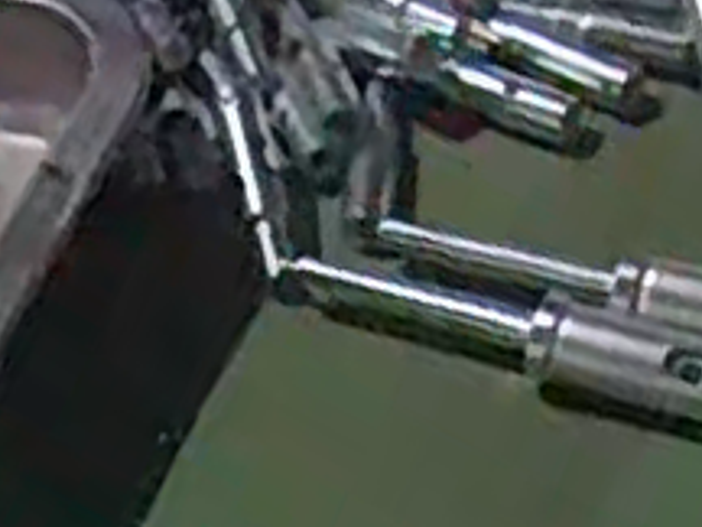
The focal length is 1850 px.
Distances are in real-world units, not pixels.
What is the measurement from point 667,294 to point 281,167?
0.101 m

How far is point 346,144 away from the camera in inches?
17.35

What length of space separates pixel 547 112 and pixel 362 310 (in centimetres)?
7.1

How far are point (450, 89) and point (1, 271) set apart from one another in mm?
129

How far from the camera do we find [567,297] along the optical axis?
1.299ft

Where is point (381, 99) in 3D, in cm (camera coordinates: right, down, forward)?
(0.8, -4.0, 45.4)

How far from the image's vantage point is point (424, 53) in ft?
1.500

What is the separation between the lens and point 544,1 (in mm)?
474

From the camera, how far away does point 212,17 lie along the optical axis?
1.512 ft

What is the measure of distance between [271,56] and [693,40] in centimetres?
10.4

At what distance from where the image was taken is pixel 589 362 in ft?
1.280

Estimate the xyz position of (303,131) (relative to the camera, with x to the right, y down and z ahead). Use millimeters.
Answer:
(-11, -32, 450)

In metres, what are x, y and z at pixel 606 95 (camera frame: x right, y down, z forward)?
(0.063, -0.041, 0.453)

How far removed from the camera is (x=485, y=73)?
452 mm

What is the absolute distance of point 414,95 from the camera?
0.460 m

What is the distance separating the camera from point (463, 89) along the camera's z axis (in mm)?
456
